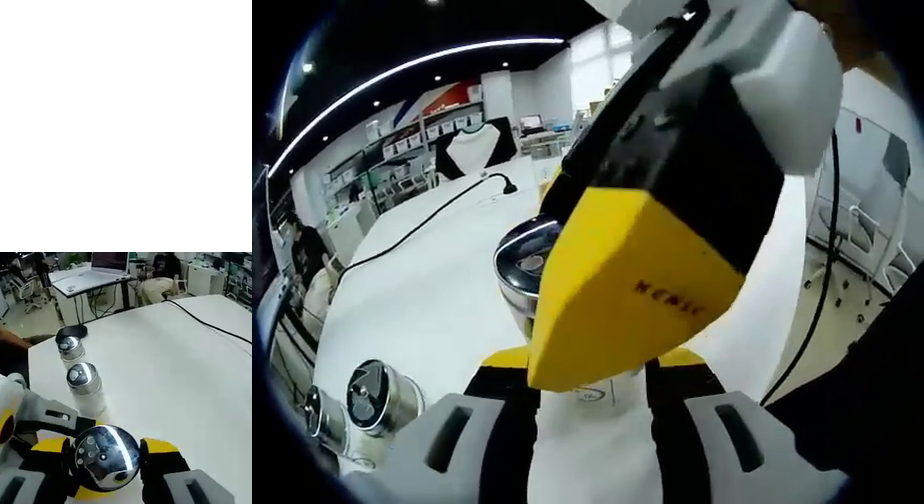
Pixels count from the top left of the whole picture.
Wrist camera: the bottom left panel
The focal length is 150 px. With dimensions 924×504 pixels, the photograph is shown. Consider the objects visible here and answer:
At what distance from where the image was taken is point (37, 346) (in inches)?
15.44

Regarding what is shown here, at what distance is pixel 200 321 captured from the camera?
1.468ft

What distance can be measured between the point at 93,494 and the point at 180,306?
638mm

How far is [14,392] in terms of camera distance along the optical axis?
72mm

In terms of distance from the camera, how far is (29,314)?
101.48 inches

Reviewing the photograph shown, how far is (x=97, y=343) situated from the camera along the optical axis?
378mm

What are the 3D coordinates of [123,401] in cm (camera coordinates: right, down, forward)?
(-0.5, 4.3, 26.3)

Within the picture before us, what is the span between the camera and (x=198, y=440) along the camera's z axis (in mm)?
207

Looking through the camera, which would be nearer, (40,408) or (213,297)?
(40,408)

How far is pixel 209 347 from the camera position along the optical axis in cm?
36.1

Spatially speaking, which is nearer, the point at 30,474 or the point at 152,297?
the point at 30,474

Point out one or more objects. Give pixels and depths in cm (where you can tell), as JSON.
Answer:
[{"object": "white table", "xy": [189, 382], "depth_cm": 28.6}, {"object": "black cable", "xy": [215, 327]}]

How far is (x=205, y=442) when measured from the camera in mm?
203

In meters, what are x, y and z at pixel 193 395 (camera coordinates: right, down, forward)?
(0.135, 0.035, 0.265)

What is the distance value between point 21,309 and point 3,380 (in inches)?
180.53

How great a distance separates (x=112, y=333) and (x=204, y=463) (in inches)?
15.38

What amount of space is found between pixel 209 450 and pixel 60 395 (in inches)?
11.81

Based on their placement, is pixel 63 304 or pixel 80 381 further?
pixel 63 304
